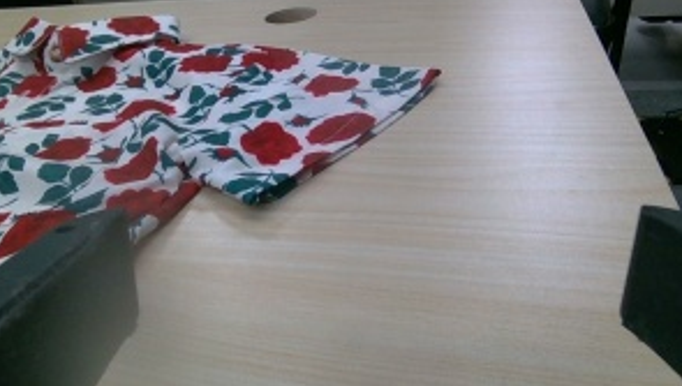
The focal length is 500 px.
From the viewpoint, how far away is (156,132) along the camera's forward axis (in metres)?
0.258

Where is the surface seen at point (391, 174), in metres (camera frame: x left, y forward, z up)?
(-0.024, 0.235, 0.009)

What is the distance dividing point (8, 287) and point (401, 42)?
349mm

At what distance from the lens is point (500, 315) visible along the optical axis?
162 millimetres

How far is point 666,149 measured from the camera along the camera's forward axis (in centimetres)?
130.3

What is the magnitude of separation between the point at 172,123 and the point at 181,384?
16.8 cm

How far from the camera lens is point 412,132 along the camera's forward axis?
26.4 cm

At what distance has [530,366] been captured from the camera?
14.6 cm

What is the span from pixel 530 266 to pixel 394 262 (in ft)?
0.157

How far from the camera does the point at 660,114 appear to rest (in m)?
1.447

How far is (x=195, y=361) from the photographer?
0.159 meters

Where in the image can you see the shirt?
[75,132]

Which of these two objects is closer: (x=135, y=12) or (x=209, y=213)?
(x=209, y=213)

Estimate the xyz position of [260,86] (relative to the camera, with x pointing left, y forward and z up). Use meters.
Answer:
(0.052, 0.321, 0.068)

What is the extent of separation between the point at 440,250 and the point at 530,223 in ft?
0.127

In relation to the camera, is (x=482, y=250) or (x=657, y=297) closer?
(x=657, y=297)

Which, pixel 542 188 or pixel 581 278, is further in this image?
pixel 542 188

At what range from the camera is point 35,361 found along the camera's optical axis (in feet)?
0.210
